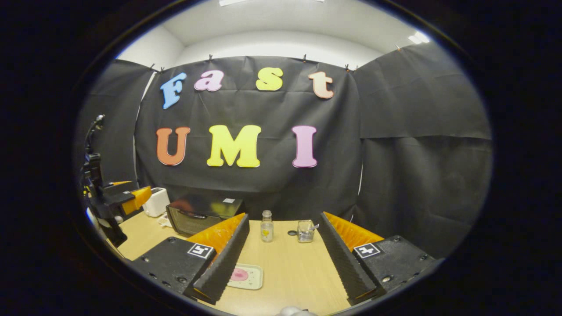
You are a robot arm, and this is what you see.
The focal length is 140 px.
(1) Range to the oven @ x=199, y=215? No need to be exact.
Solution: The depth is 47 centimeters.
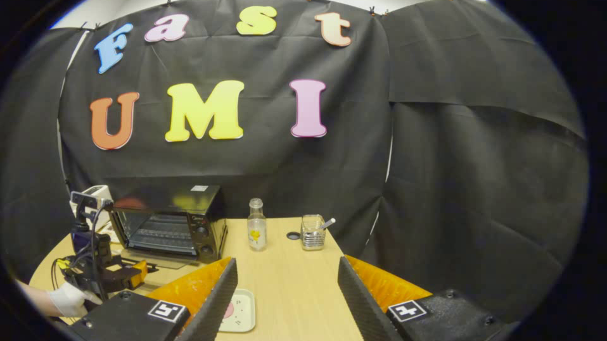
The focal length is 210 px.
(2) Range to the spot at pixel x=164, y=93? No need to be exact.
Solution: The depth is 69 centimeters.
